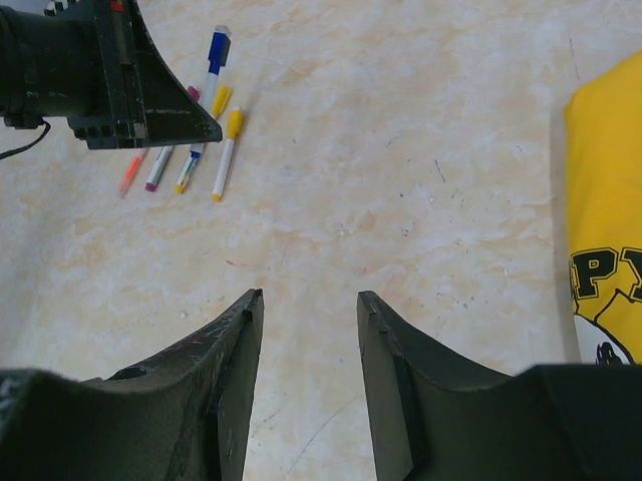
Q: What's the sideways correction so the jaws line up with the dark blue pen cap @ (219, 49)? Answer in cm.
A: left 7.9 cm
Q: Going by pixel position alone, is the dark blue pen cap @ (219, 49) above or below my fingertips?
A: above
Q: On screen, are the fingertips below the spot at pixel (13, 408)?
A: no
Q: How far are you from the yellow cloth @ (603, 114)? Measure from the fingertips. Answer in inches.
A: about 10.0 in
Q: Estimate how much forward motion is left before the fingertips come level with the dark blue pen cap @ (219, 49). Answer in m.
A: about 0.246 m
